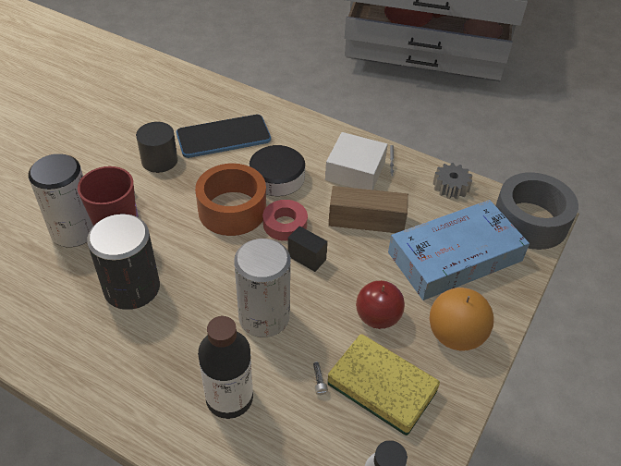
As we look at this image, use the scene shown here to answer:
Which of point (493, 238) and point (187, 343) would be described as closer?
point (187, 343)

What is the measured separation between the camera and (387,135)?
7.767ft

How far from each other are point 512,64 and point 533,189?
180.6 centimetres

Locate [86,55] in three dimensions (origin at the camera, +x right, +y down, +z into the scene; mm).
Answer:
(-414, -327, 1269)

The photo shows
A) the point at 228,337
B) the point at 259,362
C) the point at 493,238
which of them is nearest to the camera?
the point at 228,337

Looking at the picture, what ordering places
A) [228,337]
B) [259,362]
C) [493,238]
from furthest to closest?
[493,238] → [259,362] → [228,337]

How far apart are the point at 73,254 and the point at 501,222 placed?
23.51 inches

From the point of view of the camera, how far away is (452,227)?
95.6 cm

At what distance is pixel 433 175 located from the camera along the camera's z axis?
1083mm

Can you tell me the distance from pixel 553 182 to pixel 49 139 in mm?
787

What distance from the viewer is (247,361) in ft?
2.412

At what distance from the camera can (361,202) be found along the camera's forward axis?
974mm

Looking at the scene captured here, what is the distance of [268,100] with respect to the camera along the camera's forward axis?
1197 mm

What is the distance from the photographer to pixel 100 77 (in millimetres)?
1227

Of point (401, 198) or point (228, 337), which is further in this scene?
point (401, 198)

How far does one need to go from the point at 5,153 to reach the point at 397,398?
0.726m

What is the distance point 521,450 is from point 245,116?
1.040 m

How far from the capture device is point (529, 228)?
961mm

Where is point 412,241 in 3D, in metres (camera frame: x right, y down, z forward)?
(0.138, 0.012, 0.936)

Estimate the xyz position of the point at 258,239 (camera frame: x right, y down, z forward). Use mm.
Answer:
(-62, 8, 820)

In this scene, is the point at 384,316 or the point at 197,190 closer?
the point at 384,316

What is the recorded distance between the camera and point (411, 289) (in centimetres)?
93.1

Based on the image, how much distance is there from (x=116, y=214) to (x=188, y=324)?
0.169m
